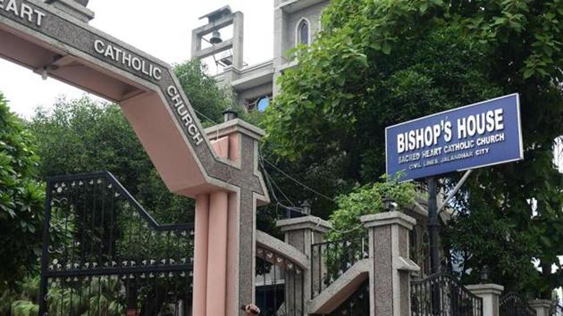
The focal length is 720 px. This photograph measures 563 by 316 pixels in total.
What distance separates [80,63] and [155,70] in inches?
36.2

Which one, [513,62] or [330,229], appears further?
[513,62]

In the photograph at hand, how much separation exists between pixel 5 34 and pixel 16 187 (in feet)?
10.7

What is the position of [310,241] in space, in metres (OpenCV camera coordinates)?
(0.38, 1.09, 9.43)

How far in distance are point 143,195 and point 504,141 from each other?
1060 centimetres

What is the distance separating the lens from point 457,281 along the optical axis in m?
10.2

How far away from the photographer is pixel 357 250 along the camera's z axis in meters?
9.27

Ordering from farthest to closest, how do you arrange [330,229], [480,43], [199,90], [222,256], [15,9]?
1. [199,90]
2. [480,43]
3. [330,229]
4. [222,256]
5. [15,9]

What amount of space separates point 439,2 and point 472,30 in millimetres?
824

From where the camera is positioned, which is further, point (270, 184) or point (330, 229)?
point (270, 184)

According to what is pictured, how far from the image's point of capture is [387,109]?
1309 centimetres

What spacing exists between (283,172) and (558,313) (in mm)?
7517

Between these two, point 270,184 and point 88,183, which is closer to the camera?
point 88,183

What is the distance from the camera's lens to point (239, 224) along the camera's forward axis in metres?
8.22

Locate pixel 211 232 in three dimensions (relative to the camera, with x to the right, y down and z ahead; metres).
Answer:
(-0.80, 0.85, 8.20)

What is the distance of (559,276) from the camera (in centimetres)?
1659

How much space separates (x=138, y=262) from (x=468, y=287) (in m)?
6.04

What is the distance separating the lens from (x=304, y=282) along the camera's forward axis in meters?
9.26

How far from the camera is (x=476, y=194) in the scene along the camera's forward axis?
14188mm

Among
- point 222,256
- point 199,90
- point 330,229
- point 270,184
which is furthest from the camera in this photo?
point 199,90

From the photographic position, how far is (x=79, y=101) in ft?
70.1

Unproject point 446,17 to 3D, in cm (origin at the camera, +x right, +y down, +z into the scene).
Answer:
(311, -266, 1359)

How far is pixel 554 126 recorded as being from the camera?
13656mm
